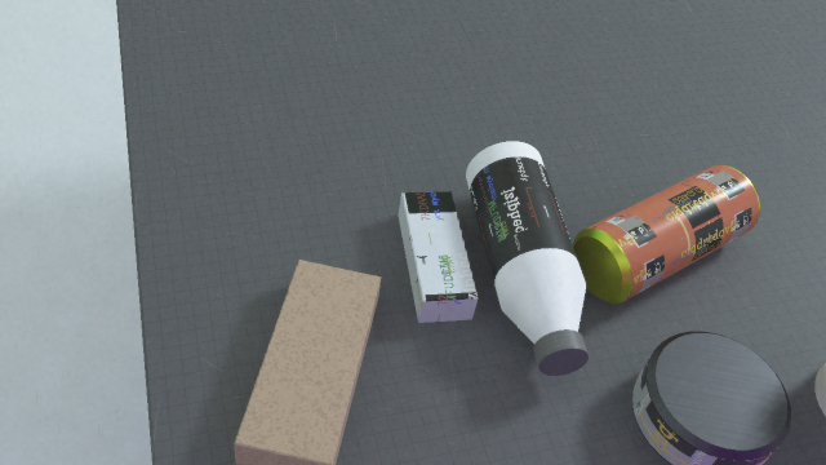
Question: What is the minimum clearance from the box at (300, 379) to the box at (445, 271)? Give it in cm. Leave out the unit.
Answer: 2.3

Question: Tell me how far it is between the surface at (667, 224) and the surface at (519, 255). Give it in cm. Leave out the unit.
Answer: 10.5

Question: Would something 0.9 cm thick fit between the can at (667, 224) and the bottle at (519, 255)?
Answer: Nope.

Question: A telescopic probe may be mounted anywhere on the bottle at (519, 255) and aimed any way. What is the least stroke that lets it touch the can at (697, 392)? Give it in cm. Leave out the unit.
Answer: 3.4

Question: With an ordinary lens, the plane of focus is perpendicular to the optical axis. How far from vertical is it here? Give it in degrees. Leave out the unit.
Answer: 49

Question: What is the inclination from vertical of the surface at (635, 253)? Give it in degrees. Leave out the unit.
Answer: 59

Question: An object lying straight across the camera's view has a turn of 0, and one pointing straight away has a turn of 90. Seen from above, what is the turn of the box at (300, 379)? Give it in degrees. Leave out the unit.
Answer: 80

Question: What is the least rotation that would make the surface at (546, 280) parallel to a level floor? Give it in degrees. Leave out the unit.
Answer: 27

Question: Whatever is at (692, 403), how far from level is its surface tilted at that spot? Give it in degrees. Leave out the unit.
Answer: 0

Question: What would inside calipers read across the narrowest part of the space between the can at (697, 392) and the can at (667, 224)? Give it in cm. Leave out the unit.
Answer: 3.8

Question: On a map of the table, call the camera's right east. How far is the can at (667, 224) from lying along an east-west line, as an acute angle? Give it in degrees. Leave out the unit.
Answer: 34

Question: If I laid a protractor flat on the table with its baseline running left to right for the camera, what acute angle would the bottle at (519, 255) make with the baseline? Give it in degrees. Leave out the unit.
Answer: 81

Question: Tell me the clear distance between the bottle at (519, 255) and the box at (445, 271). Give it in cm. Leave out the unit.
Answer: 1.3

